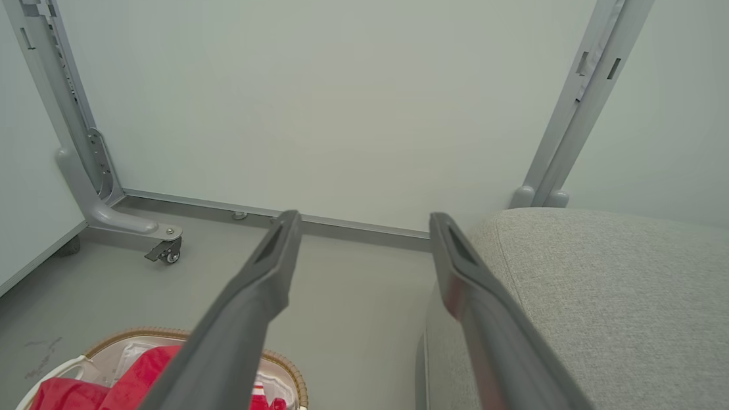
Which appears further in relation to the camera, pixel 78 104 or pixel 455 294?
pixel 78 104

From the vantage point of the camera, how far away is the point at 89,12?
1.835 ft

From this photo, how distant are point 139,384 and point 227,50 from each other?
55.2 centimetres

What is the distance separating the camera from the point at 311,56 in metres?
0.58

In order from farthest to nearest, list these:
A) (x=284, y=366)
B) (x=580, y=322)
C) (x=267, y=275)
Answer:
(x=284, y=366), (x=580, y=322), (x=267, y=275)

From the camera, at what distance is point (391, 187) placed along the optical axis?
0.72 m

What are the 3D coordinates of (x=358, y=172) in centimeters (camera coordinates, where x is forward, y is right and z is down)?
(70.9, -1.3, -7.2)

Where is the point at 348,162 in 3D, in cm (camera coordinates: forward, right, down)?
(69.8, -3.6, -9.3)

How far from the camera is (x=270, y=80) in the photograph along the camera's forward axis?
610 millimetres

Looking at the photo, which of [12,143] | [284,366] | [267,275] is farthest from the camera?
[12,143]

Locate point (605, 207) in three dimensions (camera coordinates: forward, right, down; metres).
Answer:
(0.697, 0.519, 0.005)

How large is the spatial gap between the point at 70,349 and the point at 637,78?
3.630 feet

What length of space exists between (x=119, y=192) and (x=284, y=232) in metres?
0.92

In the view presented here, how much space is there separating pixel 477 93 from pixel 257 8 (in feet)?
1.39

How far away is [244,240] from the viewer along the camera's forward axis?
0.80m

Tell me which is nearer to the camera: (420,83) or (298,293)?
(420,83)

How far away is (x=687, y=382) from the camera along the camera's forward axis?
220 mm

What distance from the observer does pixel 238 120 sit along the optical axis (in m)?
0.66

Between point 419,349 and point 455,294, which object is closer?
point 455,294

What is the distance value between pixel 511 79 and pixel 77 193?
0.89 meters

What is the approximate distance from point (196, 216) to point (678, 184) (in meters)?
1.12

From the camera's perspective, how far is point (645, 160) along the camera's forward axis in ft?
2.06

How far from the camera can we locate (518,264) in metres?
0.34
